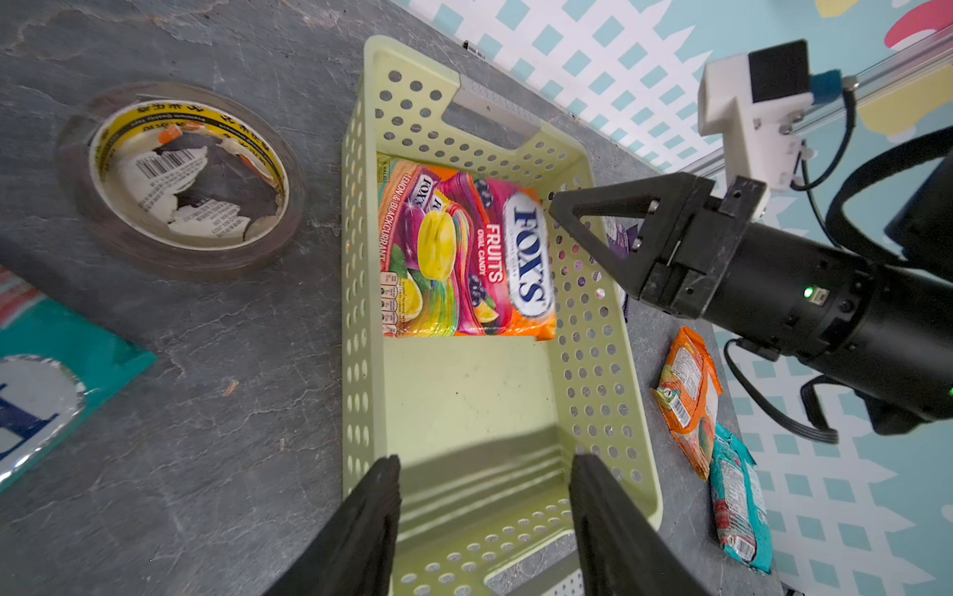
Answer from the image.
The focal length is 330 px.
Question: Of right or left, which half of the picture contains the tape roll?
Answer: Left.

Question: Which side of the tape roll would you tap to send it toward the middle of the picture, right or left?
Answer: Left.

